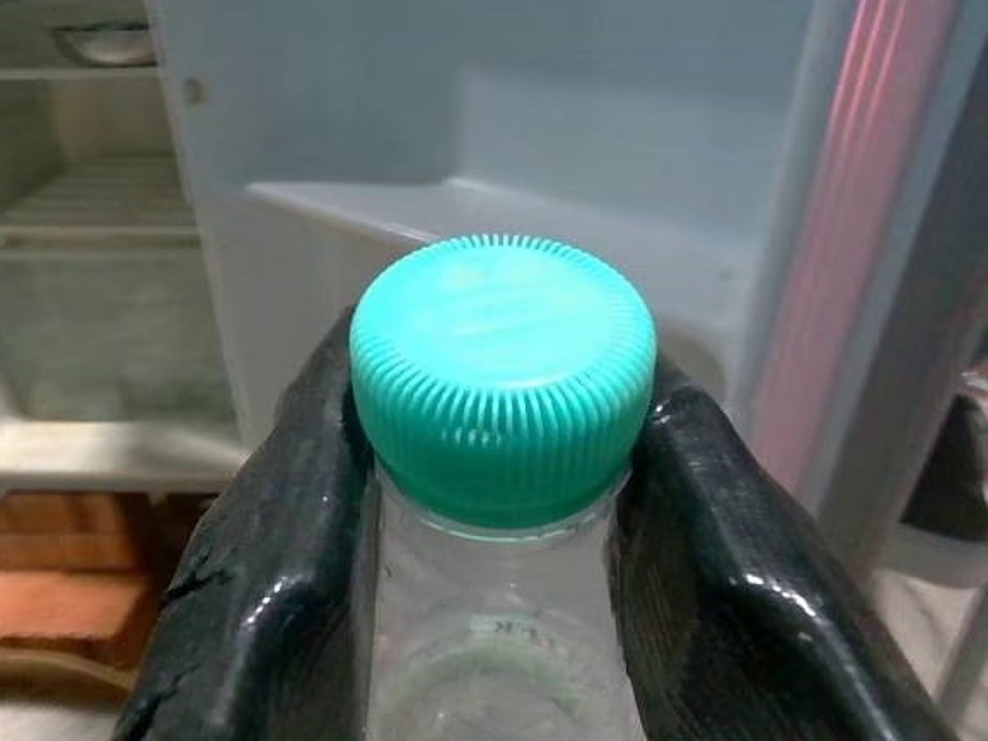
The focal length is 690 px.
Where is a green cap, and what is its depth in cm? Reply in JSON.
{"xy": [504, 349], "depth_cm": 6.7}
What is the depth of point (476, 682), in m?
0.100
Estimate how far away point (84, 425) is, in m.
0.831
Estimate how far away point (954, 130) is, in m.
0.205
